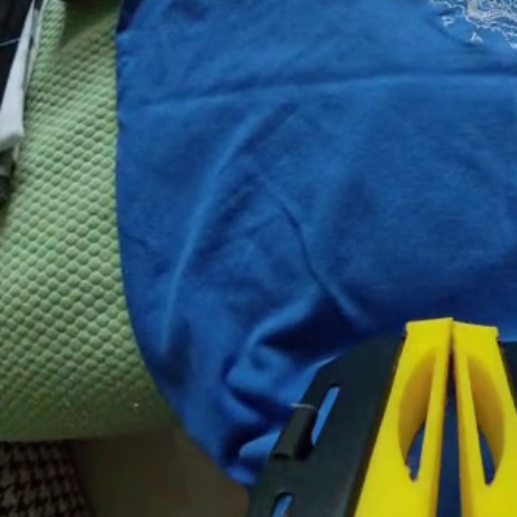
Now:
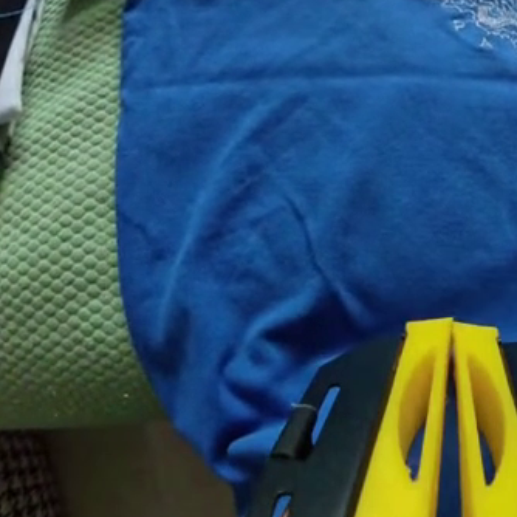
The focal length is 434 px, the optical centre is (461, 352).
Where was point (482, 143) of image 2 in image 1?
[475, 139]
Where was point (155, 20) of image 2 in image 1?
[146, 39]
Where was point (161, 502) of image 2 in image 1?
[188, 506]
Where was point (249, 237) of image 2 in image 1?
[247, 246]
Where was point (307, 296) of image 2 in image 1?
[305, 302]
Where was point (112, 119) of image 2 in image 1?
[110, 139]
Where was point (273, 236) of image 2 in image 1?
[269, 244]
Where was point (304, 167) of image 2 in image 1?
[297, 174]
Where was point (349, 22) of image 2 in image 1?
[336, 27]
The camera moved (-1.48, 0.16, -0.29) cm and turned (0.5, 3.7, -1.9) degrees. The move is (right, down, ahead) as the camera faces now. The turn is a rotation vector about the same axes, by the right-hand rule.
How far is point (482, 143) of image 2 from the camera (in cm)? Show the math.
Match in image 1: (475, 139)
Lens distortion: too large to triangulate
Depth by eye ≈ 22.8 cm
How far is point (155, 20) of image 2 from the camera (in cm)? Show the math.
Match in image 1: (146, 39)
Lens distortion: too large to triangulate
Depth by eye ≈ 17.5 cm
